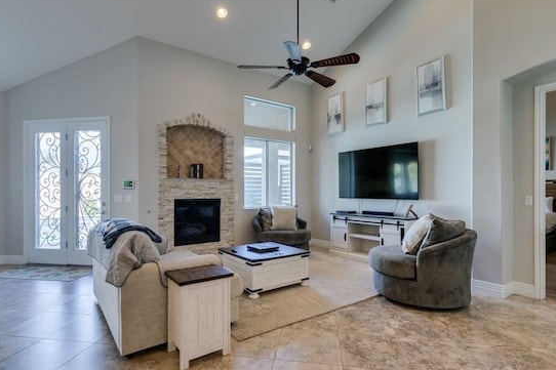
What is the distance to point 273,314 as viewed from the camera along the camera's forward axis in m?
3.10

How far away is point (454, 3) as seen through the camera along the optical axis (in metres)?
4.42

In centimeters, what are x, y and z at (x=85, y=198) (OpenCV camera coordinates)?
(-334, 23, 494)

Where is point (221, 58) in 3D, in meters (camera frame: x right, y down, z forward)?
(-1.14, -2.51, 5.76)

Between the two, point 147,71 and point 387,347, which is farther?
point 147,71

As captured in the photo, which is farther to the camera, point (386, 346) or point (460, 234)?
point (460, 234)

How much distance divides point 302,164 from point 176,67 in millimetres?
3440

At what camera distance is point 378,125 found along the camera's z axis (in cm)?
565

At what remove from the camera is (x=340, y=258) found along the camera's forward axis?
5.62 meters

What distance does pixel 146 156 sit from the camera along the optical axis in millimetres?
4869

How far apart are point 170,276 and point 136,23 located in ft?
13.8

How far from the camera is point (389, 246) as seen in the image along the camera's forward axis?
3.99m

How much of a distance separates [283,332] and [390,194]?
137 inches

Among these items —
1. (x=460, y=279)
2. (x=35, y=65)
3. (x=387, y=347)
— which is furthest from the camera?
(x=35, y=65)

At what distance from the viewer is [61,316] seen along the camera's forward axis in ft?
9.85

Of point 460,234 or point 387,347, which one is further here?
point 460,234

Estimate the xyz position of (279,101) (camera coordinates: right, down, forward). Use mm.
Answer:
(29, -1907, 6690)

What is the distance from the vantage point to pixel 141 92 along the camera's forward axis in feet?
15.9

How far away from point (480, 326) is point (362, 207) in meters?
3.20

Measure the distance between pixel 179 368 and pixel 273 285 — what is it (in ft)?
5.64

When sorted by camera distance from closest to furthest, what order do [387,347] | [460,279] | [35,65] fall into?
[387,347] < [460,279] < [35,65]

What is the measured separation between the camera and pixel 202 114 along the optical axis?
5.55 meters

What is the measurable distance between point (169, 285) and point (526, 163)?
4.29 meters
